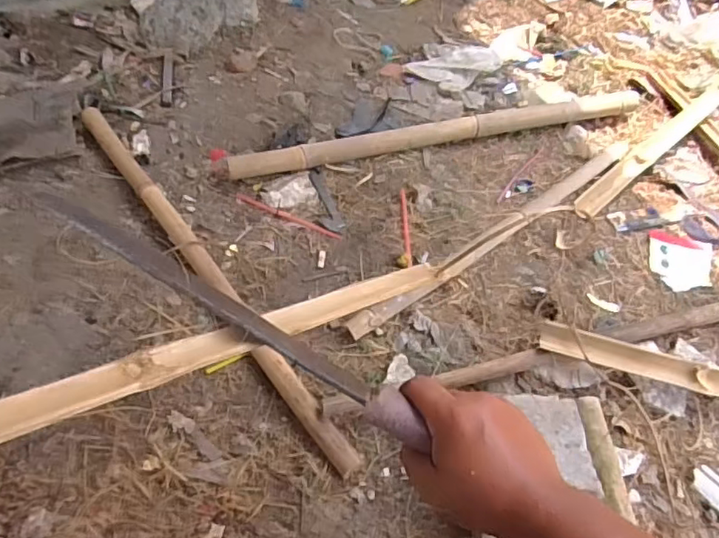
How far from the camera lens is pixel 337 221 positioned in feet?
3.627

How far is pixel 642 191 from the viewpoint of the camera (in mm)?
1184

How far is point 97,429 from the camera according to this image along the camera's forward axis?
83.9cm

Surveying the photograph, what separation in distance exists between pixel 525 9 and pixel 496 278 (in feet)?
3.258

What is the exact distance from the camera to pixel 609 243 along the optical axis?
1.082m

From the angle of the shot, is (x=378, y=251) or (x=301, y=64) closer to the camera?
(x=378, y=251)

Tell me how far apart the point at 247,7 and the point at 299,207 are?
26.24 inches

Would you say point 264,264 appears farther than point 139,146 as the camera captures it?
No

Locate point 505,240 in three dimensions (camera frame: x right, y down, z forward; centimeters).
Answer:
(27.0, -5.3, 107.5)

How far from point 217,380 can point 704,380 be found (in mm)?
722

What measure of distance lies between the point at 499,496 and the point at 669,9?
1693 mm

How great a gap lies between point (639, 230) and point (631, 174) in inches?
5.57

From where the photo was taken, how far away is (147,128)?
1.216m

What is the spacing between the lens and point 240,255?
103.8 centimetres

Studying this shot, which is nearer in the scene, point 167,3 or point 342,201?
point 342,201

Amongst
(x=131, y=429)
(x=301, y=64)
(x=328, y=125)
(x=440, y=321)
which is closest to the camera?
(x=131, y=429)

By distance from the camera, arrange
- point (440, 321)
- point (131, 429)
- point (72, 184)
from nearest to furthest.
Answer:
1. point (131, 429)
2. point (440, 321)
3. point (72, 184)

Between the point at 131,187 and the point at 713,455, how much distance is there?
41.66 inches

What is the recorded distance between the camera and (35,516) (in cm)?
76.2

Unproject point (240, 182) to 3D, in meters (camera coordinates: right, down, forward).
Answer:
(-0.238, -0.173, 1.156)

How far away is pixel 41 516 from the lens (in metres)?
0.761

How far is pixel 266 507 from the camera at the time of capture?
78.7cm

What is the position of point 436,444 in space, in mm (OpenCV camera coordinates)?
(53, 121, 401)
